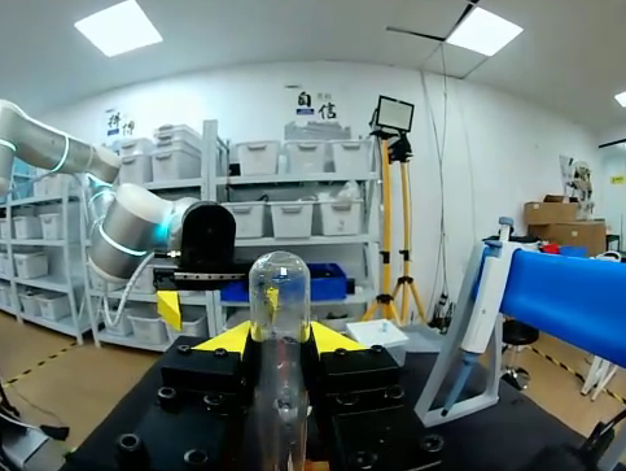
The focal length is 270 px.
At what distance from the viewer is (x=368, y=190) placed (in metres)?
2.146

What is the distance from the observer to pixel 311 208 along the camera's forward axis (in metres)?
1.718

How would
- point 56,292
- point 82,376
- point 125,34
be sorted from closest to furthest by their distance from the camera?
point 82,376, point 125,34, point 56,292

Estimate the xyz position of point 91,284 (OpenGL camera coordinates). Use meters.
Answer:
(-1.840, -0.443, -1.715)

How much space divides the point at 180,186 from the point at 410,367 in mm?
1769

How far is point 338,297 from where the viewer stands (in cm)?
176.5

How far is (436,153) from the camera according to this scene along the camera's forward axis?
240.5 cm

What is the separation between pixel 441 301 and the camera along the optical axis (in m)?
2.399

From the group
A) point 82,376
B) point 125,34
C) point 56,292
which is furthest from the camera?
point 56,292

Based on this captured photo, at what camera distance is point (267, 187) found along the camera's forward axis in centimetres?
218.2

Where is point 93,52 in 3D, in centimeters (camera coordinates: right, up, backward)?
(-191.1, 164.7, -142.3)

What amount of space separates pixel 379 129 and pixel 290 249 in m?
1.232

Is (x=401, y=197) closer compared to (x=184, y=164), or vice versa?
(x=184, y=164)

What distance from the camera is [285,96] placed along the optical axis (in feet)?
7.458

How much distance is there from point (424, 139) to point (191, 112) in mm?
2253

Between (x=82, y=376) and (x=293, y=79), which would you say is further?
(x=293, y=79)

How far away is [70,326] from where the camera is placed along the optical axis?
1707 mm

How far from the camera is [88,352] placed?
1.563 m

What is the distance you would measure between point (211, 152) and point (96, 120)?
5.995 ft

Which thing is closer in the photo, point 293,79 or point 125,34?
point 125,34

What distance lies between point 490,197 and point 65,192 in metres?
4.111

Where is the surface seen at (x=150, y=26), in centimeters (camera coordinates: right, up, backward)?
(-118.9, 160.5, -135.2)

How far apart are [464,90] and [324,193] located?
2252mm
